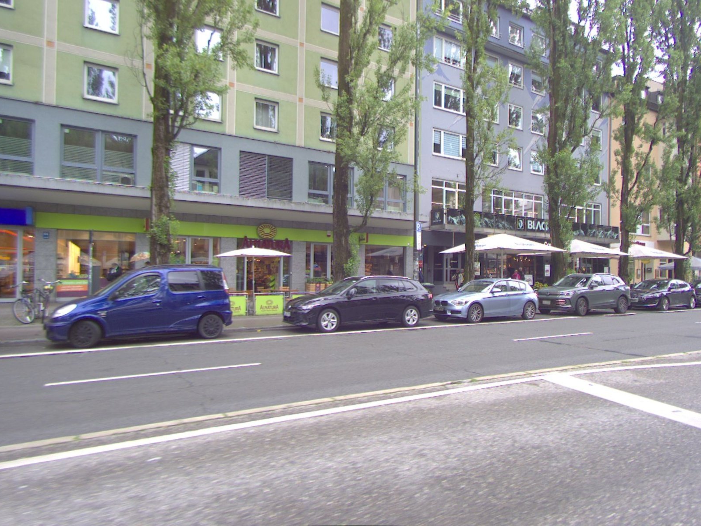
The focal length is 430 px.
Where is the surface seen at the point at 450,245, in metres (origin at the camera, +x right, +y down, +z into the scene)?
(5.72, -0.95, 24.55)

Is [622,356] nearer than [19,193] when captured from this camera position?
Yes

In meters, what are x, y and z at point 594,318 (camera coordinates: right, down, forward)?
(8.23, 1.79, 14.44)

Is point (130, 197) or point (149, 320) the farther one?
point (130, 197)

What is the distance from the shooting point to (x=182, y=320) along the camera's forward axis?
986cm

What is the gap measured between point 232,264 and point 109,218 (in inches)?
218

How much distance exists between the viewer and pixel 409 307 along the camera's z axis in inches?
498

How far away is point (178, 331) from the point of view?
1095 cm

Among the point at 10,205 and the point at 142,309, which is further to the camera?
the point at 10,205

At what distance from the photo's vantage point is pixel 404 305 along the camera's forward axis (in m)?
12.6

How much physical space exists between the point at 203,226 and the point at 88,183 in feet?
16.7

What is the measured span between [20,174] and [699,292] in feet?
102

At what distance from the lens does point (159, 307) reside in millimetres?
9633

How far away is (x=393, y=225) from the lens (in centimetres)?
2568

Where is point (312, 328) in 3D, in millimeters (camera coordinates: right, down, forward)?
(-1012, 1685, 11564)

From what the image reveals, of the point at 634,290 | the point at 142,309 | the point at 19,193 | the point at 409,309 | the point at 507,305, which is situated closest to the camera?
the point at 142,309

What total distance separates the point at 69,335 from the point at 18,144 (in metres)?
17.9

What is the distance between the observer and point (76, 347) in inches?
335

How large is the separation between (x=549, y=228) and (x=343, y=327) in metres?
17.9

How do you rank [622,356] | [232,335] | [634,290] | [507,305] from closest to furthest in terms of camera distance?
1. [622,356]
2. [232,335]
3. [507,305]
4. [634,290]

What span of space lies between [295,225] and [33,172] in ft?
36.8

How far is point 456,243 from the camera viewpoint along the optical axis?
2455 cm

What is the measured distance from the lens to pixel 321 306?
11.4m
